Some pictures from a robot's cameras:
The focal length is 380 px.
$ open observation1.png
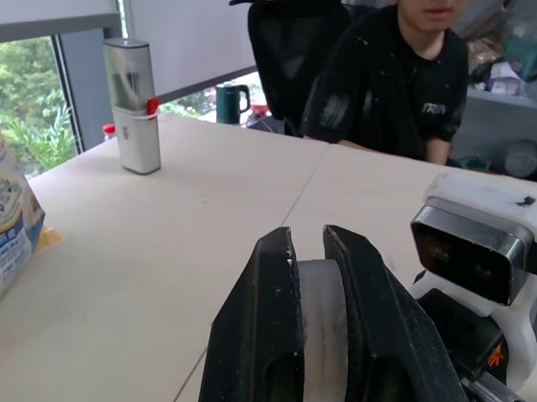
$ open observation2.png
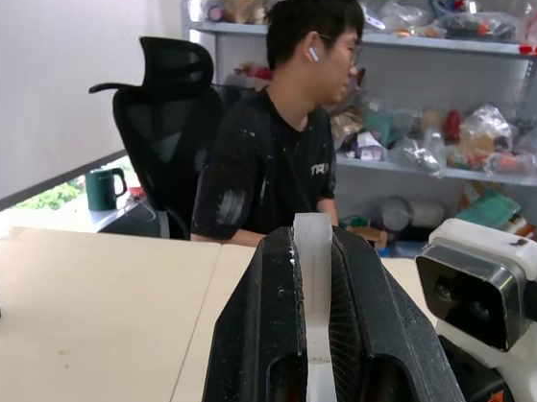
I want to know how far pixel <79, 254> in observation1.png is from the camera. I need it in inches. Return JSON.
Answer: {"estimate_in": 16.3}
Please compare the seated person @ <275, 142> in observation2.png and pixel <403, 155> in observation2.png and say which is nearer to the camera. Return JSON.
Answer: {"estimate": "seated person @ <275, 142> in observation2.png"}
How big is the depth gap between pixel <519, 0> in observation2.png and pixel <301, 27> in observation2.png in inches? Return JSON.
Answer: {"estimate_in": 20.1}
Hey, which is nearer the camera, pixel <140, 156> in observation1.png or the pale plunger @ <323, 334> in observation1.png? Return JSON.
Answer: {"estimate": "pale plunger @ <323, 334> in observation1.png"}
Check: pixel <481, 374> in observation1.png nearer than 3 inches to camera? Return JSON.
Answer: {"estimate": false}
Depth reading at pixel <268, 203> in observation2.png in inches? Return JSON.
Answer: {"estimate_in": 35.1}
